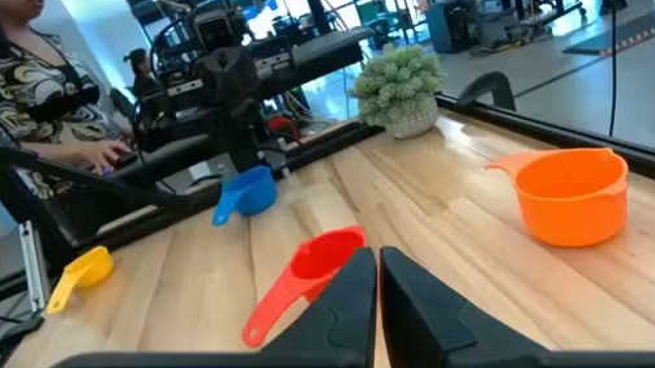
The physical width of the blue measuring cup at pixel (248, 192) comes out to 8.8 cm.
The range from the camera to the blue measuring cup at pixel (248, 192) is 62.8 cm.
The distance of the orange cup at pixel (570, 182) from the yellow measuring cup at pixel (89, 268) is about 64.7 cm.
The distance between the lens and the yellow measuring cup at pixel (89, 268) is 63.0 cm.
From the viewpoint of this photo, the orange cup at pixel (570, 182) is 37.8 cm away.
